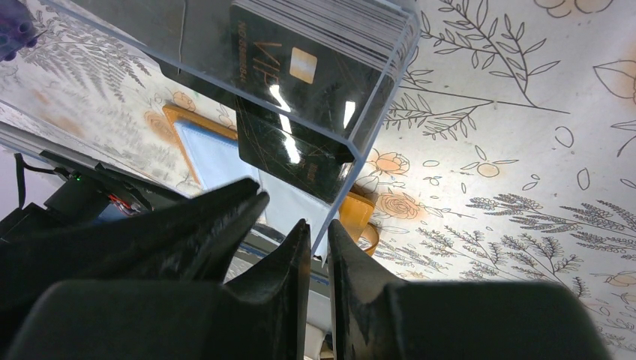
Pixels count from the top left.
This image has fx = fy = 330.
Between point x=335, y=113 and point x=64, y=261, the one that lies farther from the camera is point x=335, y=113.
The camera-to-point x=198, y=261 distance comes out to 95 mm.
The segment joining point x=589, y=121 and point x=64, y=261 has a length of 161 mm.
